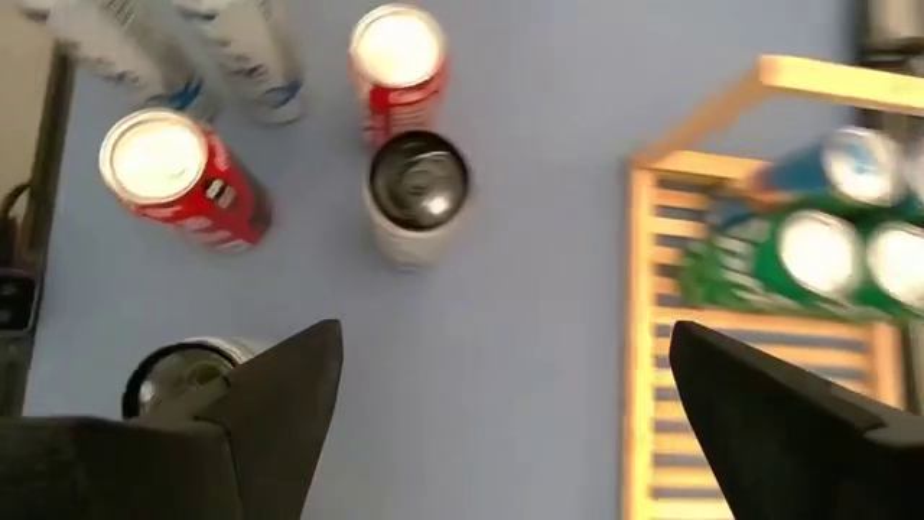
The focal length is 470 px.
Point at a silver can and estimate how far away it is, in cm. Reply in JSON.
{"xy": [419, 182], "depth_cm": 24.0}
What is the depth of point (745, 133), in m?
0.453
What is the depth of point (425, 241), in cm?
25.5
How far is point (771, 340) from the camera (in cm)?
42.0
